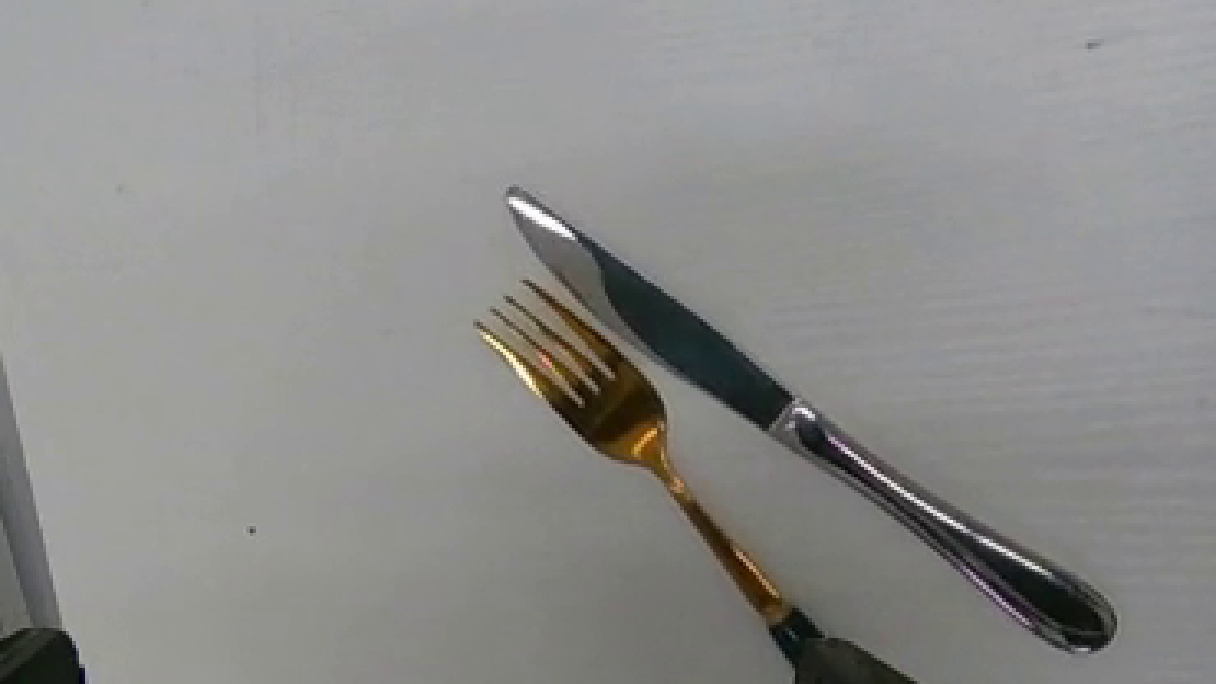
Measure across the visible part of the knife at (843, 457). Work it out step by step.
Real span ≈ 18.2 cm
Opposite edges: (520, 231), (1110, 643)
Apparent span = √((1110 - 520)² + (643 - 231)²) = 720 px
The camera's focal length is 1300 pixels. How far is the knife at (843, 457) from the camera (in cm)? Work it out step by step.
Depth = focal length × real span / apparent span = 1300 × 18.2 / 720 = 32.9 cm
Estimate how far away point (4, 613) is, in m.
0.47
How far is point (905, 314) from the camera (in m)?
0.31
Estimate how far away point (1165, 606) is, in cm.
31.6
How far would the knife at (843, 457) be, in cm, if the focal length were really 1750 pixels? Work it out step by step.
Depth = focal length × real span / apparent span = 1750 × 18.2 / 720 = 44.2 cm
